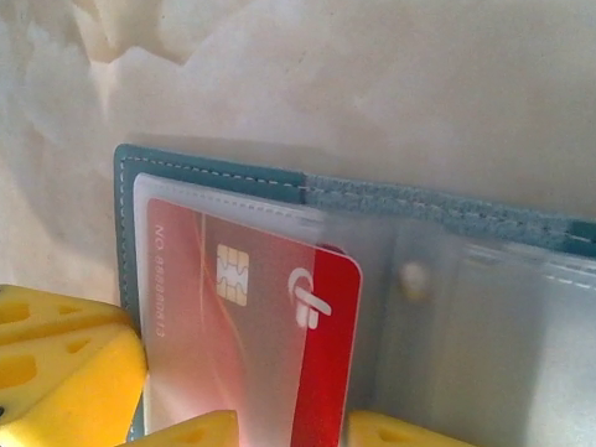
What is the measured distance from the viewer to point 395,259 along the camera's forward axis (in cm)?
8.1

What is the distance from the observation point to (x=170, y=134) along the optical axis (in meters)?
0.113

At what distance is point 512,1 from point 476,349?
52mm

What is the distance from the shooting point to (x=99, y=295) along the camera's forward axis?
14.3cm

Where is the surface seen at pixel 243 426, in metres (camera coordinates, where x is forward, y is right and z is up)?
(0.099, -0.011, -0.043)

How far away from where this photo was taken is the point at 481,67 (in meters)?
0.074

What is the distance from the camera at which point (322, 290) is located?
8.2 cm

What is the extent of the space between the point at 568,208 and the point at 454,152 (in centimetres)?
1.8

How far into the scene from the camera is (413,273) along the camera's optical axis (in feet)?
0.262

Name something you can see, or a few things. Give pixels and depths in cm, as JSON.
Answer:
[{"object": "red card", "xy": [228, 322], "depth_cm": 9.6}]

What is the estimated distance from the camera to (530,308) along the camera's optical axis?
0.240ft

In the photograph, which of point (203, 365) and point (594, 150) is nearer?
point (594, 150)

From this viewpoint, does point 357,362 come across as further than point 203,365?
No

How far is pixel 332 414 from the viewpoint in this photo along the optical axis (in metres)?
0.085

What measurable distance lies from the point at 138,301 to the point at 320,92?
0.066 meters

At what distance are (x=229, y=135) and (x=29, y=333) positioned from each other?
0.213 feet

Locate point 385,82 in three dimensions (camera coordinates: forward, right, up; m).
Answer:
(0.082, 0.015, 0.023)

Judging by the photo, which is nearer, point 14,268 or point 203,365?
point 203,365
